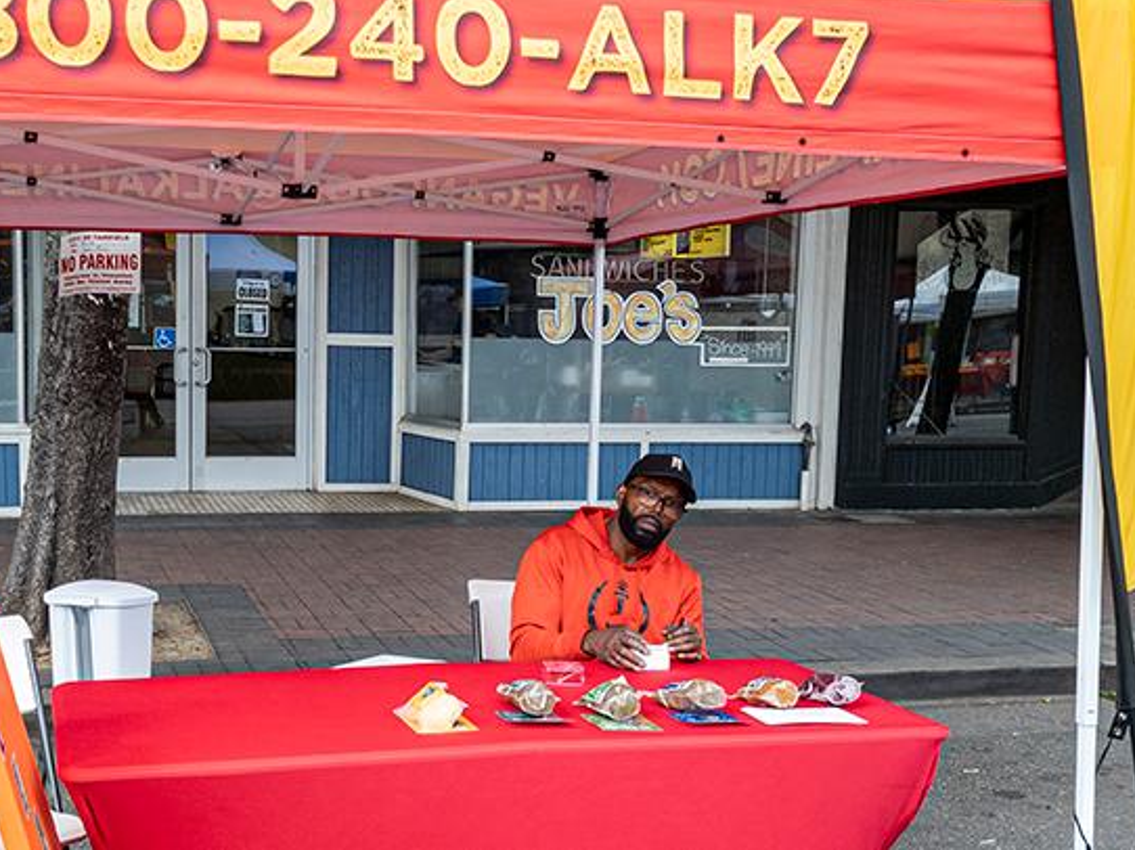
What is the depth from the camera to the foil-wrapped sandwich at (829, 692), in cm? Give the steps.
Opposite edges: (802, 684), (863, 695)
Actual span across the view ≈ 15.4 cm
Apparent span = √((863 - 802)² + (695 - 684)²) = 62 px
Focal length ≈ 1320 px
Depth = focal length × actual span / apparent span = 1320 × 15.4 / 62 = 327.9 cm
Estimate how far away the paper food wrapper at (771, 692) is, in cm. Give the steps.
Opposite edges: (736, 691), (799, 699)
Actual span across the view ≈ 15.8 cm
Apparent span = √((799 - 736)² + (699 - 691)²) = 64 px
Depth = focal length × actual span / apparent span = 1320 × 15.8 / 64 = 325.9 cm
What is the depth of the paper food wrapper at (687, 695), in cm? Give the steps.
Opposite edges: (655, 695), (729, 695)
Actual span across the view ≈ 17.5 cm
Apparent span = 729 - 655 = 74 px
Depth = focal length × actual span / apparent span = 1320 × 17.5 / 74 = 312.2 cm
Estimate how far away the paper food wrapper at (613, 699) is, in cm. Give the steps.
Opposite edges: (577, 702), (642, 702)
Actual span across the view ≈ 15.0 cm
Apparent span = 642 - 577 = 65 px
Depth = focal length × actual span / apparent span = 1320 × 15.0 / 65 = 304.6 cm
